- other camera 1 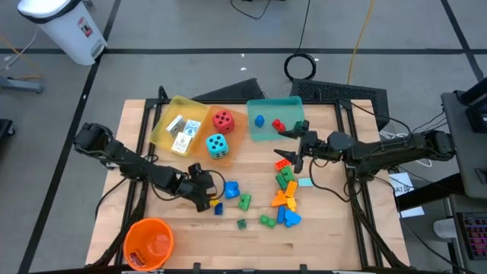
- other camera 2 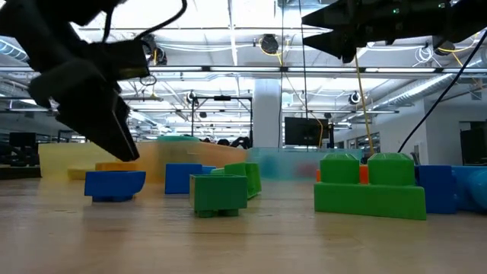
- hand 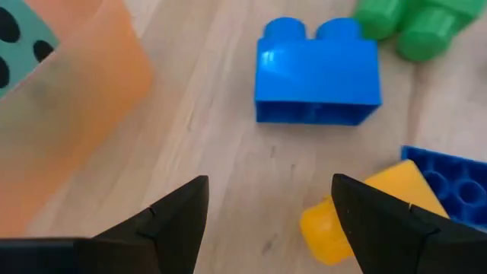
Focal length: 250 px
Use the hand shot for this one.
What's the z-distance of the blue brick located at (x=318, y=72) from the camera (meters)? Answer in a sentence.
It's 0.13m away.
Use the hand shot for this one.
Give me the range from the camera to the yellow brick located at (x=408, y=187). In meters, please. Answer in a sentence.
I'd say 0.11m.
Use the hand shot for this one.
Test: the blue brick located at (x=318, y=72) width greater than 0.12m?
No
